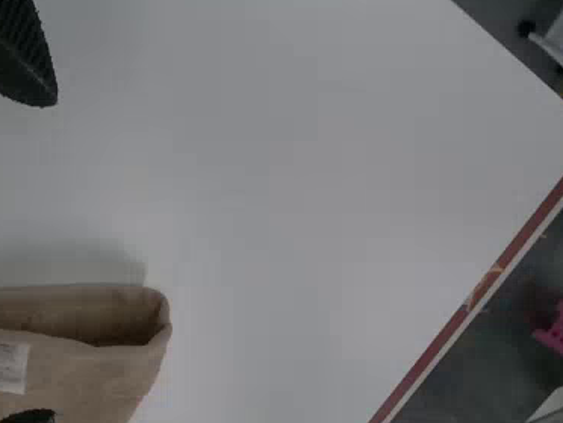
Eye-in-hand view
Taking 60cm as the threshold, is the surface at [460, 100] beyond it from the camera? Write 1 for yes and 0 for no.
0
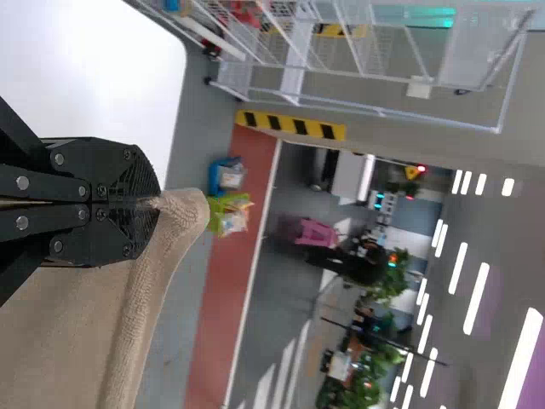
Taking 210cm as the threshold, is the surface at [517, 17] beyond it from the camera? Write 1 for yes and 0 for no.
0
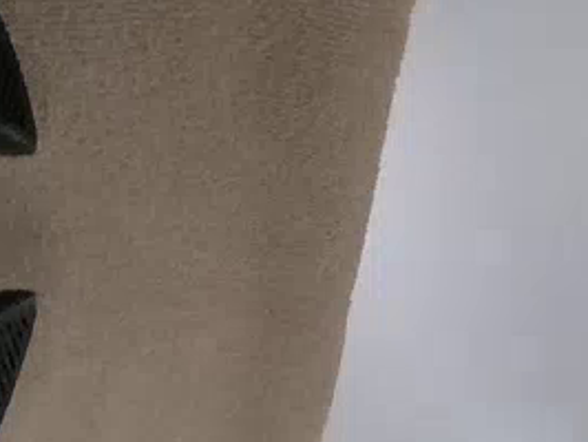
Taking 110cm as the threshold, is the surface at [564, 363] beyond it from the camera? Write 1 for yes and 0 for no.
0
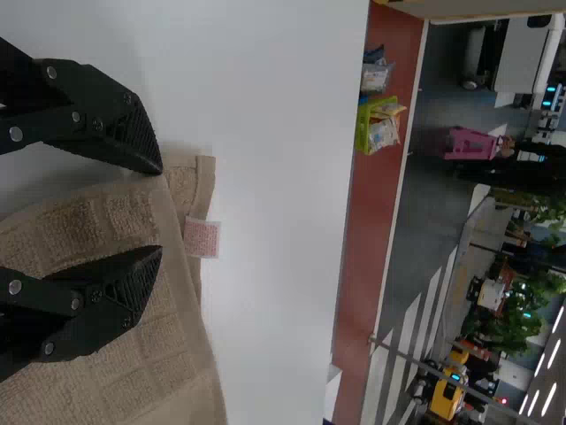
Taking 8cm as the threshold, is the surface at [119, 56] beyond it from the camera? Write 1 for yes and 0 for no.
1
